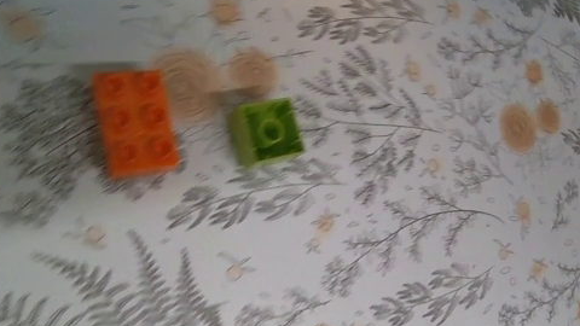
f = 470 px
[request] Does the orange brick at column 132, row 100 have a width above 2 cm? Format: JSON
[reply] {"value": true}
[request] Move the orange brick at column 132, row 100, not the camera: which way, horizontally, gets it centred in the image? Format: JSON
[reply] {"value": "right"}
